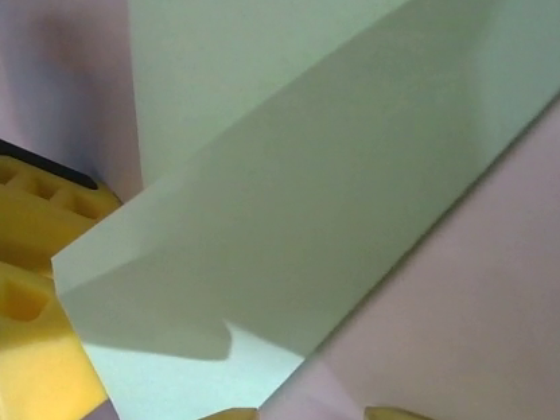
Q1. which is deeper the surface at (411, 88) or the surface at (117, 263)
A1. the surface at (117, 263)

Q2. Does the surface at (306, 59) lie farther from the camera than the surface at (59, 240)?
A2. no

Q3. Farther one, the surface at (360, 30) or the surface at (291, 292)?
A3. the surface at (291, 292)

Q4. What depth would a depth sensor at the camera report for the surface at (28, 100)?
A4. ~19.7 cm

